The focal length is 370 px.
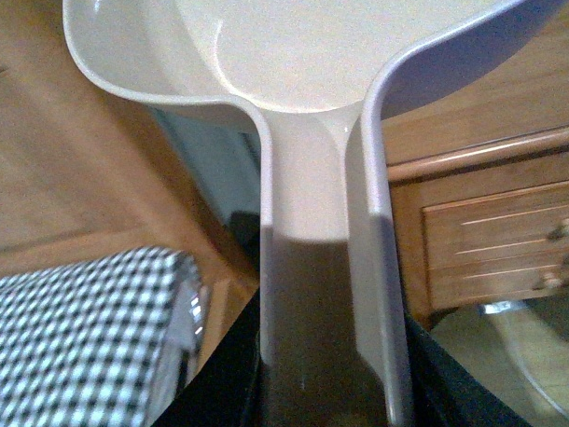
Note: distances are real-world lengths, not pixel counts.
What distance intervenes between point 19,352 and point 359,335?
53.5cm

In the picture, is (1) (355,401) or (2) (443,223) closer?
(1) (355,401)

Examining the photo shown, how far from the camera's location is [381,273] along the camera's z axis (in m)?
0.073

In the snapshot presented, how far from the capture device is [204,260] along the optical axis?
0.533 metres

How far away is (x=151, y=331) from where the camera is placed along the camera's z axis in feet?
1.387

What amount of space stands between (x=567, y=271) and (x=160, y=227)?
0.605 metres

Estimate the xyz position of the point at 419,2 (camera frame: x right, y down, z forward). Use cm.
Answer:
(5.6, -8.8, 15.5)

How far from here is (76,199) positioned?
48.4cm

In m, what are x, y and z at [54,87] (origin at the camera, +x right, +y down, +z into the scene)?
(-0.242, -0.133, 0.390)

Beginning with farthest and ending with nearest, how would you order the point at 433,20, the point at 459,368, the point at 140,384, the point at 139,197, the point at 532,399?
the point at 532,399 > the point at 139,197 > the point at 140,384 > the point at 433,20 > the point at 459,368

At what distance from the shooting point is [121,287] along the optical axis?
0.485 meters

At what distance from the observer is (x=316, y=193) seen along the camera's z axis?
0.328 ft

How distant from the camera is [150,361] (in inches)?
15.55

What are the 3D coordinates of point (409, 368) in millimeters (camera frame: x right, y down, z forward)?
(23, 29, 69)

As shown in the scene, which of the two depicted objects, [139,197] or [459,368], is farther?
[139,197]

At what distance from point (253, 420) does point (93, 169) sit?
0.462m

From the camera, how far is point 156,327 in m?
0.426

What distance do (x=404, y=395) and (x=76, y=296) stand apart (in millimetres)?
534

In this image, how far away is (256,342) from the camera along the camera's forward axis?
3.06 inches

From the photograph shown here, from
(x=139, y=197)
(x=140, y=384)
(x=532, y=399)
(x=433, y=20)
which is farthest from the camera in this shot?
(x=532, y=399)

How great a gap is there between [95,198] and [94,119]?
0.113 metres

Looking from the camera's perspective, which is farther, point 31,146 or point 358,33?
point 31,146

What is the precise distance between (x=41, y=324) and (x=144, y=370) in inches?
7.72
